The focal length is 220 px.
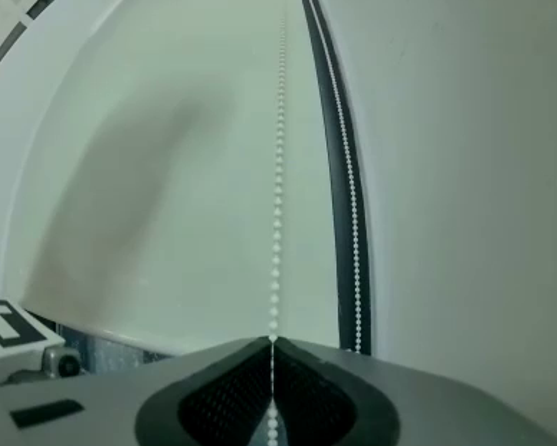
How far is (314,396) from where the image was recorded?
7.0cm

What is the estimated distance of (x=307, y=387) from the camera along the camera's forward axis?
0.07 metres

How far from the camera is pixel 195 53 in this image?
0.30 metres

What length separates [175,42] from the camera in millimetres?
323

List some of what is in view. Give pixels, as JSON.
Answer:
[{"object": "chain", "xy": [278, 159]}]
